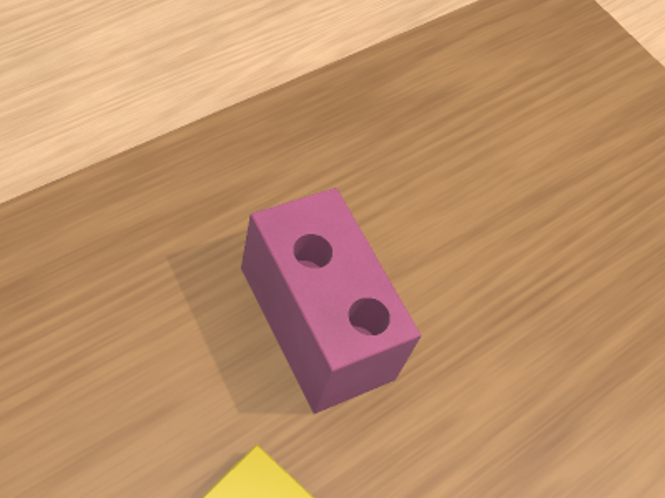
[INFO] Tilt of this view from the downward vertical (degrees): 33
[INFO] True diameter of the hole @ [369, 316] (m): 0.015
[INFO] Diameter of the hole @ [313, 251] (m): 0.015
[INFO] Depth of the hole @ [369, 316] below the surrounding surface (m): 0.024
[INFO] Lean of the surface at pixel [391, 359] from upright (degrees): 0
